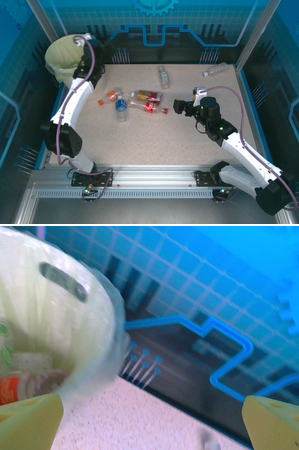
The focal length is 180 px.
What's the along-axis gap between the gripper tips and the bin at <56, 314>?
=> 23.0cm.
teleop check: sideways distance from claw to the bin at <56, 314>?
=> Left: 16.9cm.
